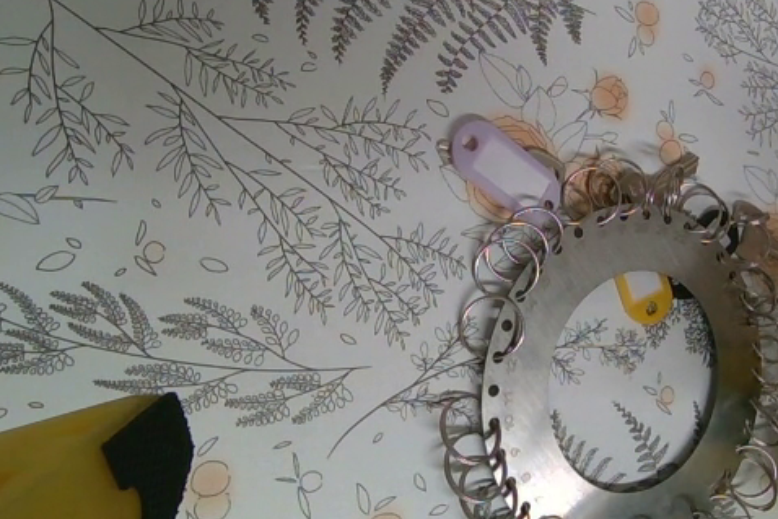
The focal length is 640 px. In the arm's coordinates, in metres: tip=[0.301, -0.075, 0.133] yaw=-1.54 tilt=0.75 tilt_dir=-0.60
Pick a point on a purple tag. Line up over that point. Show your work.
Purple tag: pixel (502, 168)
Where the gripper would land: (312, 344)
Error right in the picture ≈ 0.067 m
Error up in the picture ≈ 0.059 m
Picture right, in the arm's axes = (cos(yaw), sin(yaw)) = (cos(-1.54), sin(-1.54)) = (0.031, -1.000)
Picture up, in the arm's axes = (-sin(yaw), cos(yaw)) = (1.000, 0.031)
Move = error right × picture right + error up × picture up = 0.067 × (0.031, -1.000) + 0.059 × (1.000, 0.031) = (0.061, -0.065) m
New position = tip + move = (0.301, -0.075) + (0.061, -0.065) = (0.362, -0.140) m
Distance to move = √(0.061² + (-0.065)²) = 0.089 m
Lined up before moving (within 0.02 m)? 0.089 ≥ 0.02, so no
